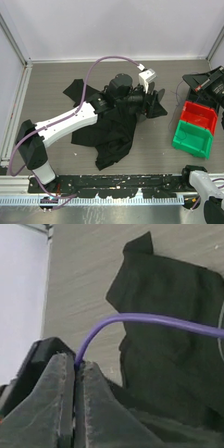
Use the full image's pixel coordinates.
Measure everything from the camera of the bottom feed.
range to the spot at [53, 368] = 13.0 cm
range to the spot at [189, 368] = 63.7 cm
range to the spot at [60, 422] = 9.1 cm
